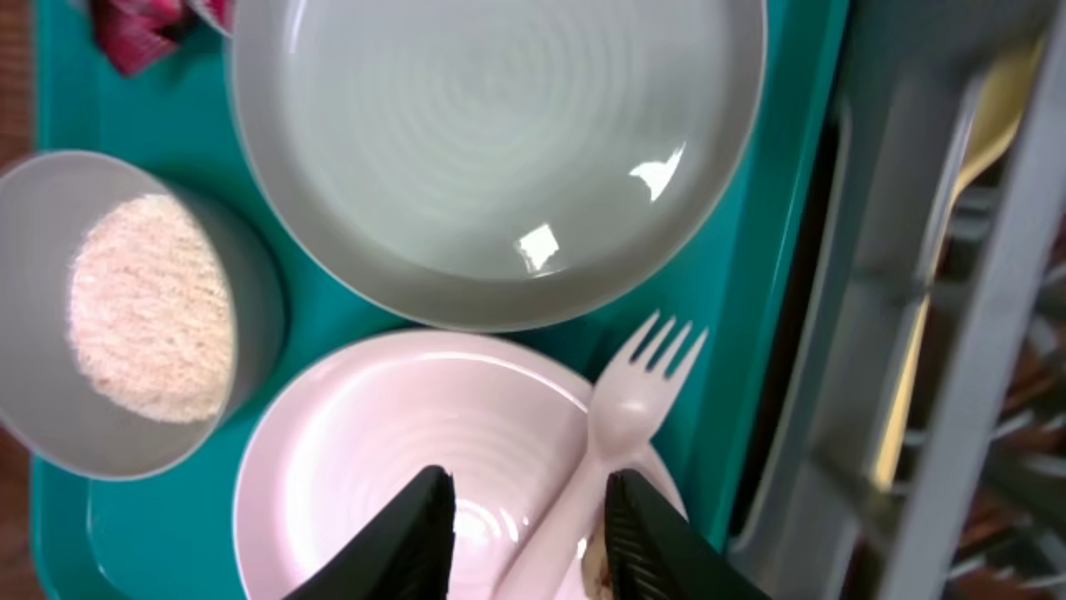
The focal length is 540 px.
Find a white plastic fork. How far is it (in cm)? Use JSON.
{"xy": [635, 394], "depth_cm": 18.6}
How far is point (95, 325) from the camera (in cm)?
23.3
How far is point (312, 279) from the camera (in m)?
0.229
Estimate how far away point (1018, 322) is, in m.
0.097
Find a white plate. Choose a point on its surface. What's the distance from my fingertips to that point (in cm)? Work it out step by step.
Where the fingertips would meet: pixel (527, 496), depth ≈ 9.5 cm
White plate: pixel (453, 400), depth ≈ 22.1 cm
Forward = object depth - fingertip depth = 22.1 - 9.5 = 12.6 cm
Right of the fingertips ≈ -3.0 cm
Down from the fingertips ≈ 0.7 cm
Total distance = √(forward² + right² + down²) = √(12.6² + (-3.0)² + 0.7²) = 13.0 cm
